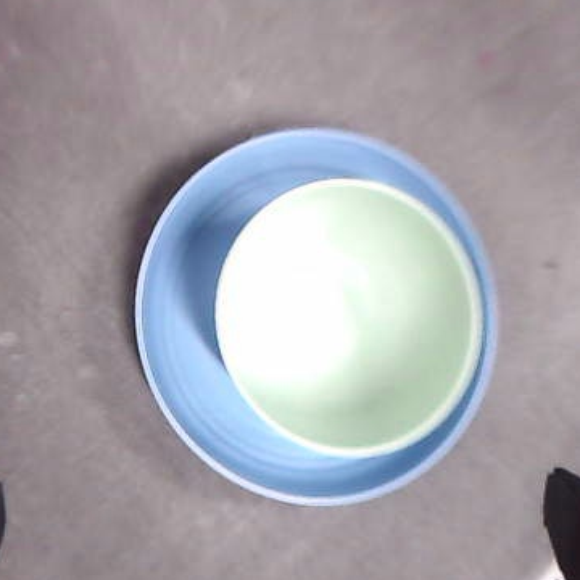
how far in front of the tool tip is the plate at (182, 318), along the approach
Measure in centimeters. -> ~25.8 cm
If you want to line up with the bowl at (350, 313), is it a left or a right move? -> right
Robot self-check: advance 10 cm in gripper direction; still short of the bowl at (350, 313)? Reply YES or NO. -> YES
